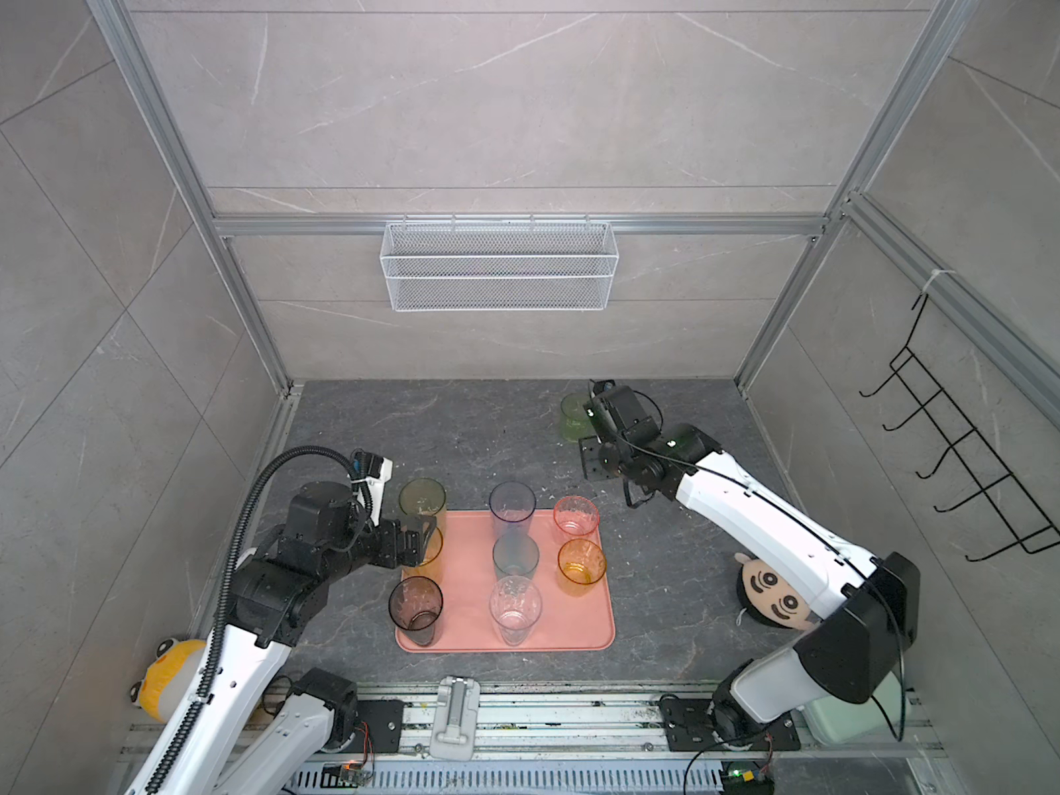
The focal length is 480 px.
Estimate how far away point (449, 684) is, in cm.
77.5
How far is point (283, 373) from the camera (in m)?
1.24
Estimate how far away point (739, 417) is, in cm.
117.0
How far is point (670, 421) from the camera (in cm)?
116.6
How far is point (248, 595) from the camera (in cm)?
46.7
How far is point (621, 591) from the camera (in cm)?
88.8
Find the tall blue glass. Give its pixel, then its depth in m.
(513, 503), 0.880 m
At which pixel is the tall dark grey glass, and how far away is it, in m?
(415, 610), 0.833 m
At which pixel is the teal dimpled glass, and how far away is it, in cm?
(515, 554), 88.4 cm
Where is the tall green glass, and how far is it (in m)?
(427, 495), 0.883 m
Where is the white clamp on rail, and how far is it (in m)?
(453, 737), 0.719 m
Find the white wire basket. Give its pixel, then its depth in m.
(474, 275), 0.957 m
